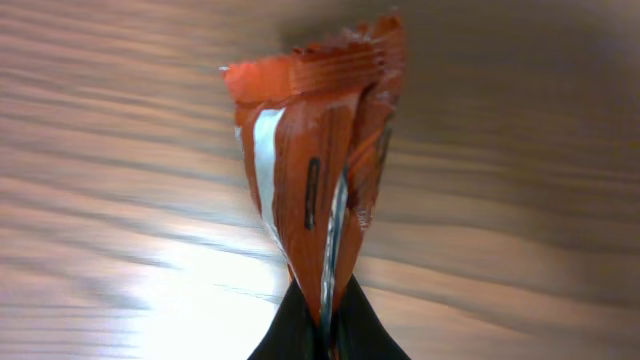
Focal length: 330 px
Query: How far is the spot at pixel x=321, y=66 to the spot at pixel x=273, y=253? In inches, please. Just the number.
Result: 3.3
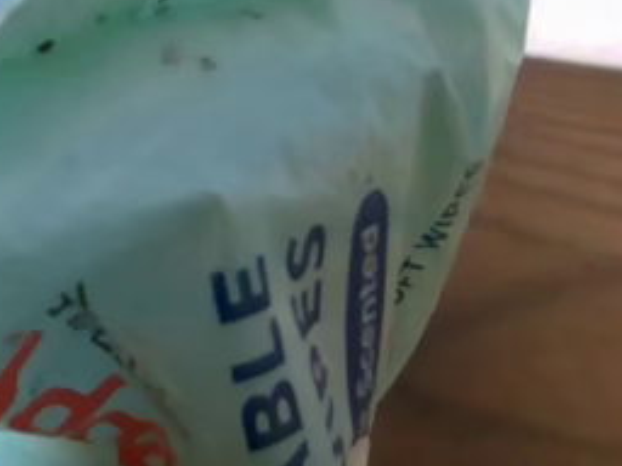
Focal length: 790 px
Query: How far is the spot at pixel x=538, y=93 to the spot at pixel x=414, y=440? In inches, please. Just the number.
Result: 4.8
